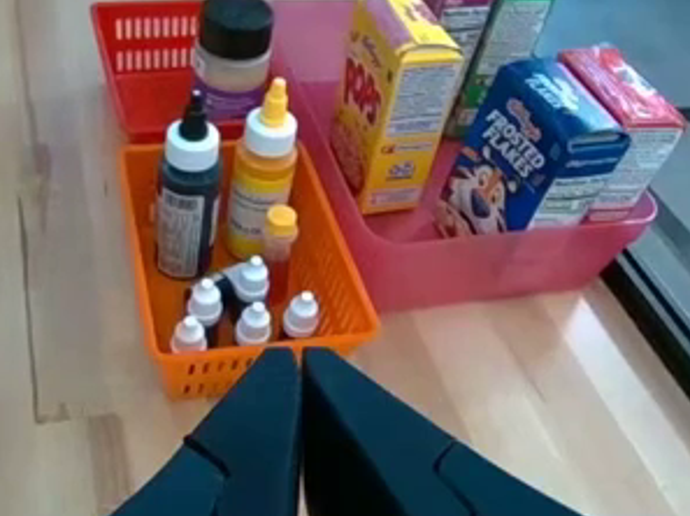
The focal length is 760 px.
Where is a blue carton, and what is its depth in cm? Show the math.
Location: (542, 149)
Opposite edges: (501, 230), (577, 79)
Span in the image = √((577 − 501)² + (230 − 79)²) = 169 px
True span ≈ 9.0 cm
Depth = focal length × true span / span in the image = 760 × 9.0 / 169 = 40.5 cm
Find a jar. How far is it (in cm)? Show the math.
Location: (233, 43)
Opposite edges: (193, 53), (267, 60)
Span in the image = √((267 − 193)² + (60 − 53)²) = 74 px
True span ≈ 4.5 cm
Depth = focal length × true span / span in the image = 760 × 4.5 / 74 = 46.2 cm
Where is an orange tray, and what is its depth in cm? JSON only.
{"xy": [196, 375], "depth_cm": 37.1}
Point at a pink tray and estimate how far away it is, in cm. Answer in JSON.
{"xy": [423, 270], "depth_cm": 42.2}
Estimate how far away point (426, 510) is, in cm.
6.3
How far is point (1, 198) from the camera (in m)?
0.48
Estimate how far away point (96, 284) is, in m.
0.44
